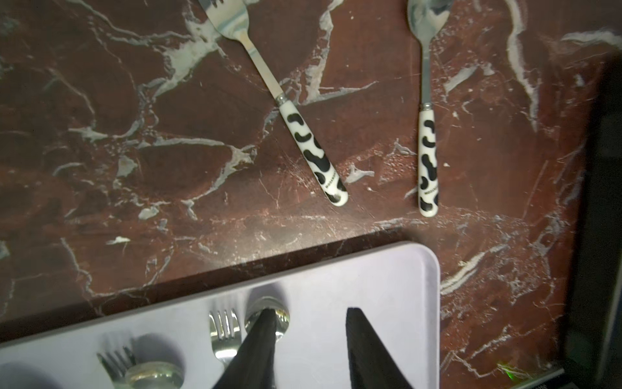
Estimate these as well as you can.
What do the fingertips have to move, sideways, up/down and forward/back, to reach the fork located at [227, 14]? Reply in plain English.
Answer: To bring the fingertips to the fork located at [227, 14], the gripper must move 2.1 in left, 4.7 in up and 4.2 in forward.
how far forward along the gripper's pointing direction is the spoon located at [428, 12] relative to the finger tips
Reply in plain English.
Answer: In the gripper's forward direction, the gap from the tips to the spoon located at [428, 12] measures 4.9 in.
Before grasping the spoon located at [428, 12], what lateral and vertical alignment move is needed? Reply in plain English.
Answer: The alignment correction needed for the spoon located at [428, 12] in the gripper's frame is 3.2 in right and 4.9 in up.
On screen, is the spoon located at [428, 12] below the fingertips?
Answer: No.
